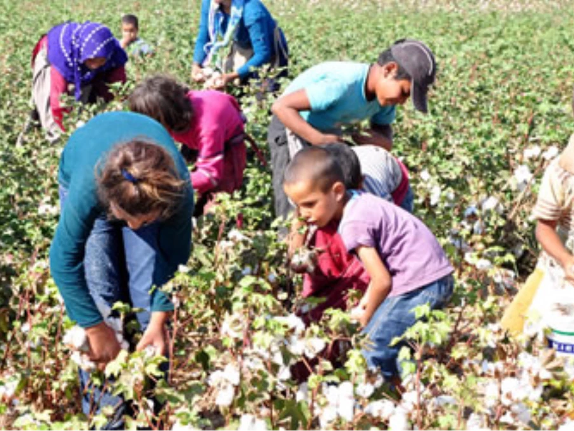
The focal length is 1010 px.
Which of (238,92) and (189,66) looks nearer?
(238,92)

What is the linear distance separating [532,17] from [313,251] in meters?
15.5

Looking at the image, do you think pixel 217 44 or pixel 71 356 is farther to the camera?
pixel 217 44

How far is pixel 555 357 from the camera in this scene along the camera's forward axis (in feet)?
7.45

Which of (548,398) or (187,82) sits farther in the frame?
(187,82)

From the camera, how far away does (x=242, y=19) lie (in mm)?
5936

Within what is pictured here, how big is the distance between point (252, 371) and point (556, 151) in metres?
2.66

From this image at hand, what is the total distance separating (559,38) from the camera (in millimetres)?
12694

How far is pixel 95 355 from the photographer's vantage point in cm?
266

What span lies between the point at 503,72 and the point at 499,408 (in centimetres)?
636

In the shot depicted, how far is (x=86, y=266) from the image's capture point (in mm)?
2944

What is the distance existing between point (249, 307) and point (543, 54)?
28.8 feet

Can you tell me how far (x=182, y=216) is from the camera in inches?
107

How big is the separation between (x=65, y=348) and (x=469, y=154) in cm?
246

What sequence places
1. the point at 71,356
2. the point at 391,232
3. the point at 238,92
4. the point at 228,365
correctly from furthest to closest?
the point at 238,92 → the point at 391,232 → the point at 71,356 → the point at 228,365

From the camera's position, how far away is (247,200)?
3.55 meters

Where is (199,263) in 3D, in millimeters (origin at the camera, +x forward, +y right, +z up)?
(3445, -298, -164)

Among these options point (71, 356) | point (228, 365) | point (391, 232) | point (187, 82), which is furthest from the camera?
point (187, 82)

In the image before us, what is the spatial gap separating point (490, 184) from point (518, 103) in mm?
2181

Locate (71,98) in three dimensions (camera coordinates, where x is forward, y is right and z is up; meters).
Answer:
(4.93, -1.05, 0.57)

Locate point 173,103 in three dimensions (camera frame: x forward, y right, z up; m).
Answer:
(3.61, -0.41, 0.40)

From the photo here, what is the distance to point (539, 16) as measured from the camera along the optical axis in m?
18.0

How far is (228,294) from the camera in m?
3.18
